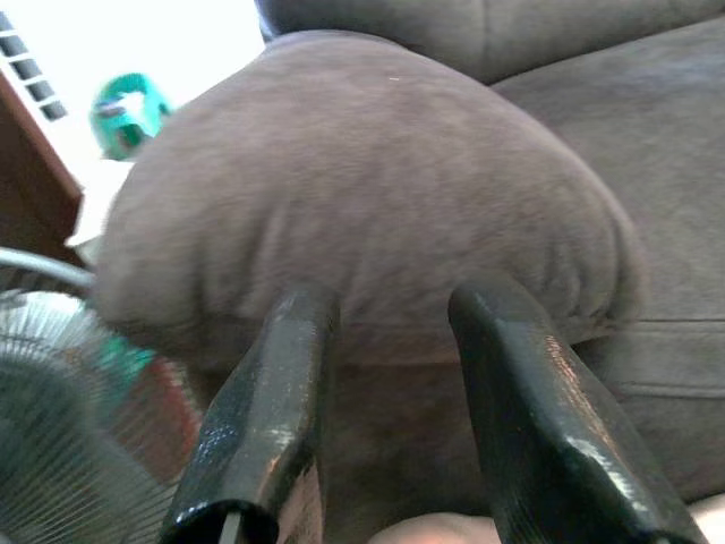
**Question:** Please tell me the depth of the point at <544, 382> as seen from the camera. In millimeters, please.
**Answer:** 61 millimeters

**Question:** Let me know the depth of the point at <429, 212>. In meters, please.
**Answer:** 0.17 meters

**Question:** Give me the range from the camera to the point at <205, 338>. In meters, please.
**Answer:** 0.18 meters

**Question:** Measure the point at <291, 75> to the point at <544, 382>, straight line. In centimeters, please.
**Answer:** 21 centimeters

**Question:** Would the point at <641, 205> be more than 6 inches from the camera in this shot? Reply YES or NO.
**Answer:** YES

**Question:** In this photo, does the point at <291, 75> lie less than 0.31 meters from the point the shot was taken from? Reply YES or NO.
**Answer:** YES

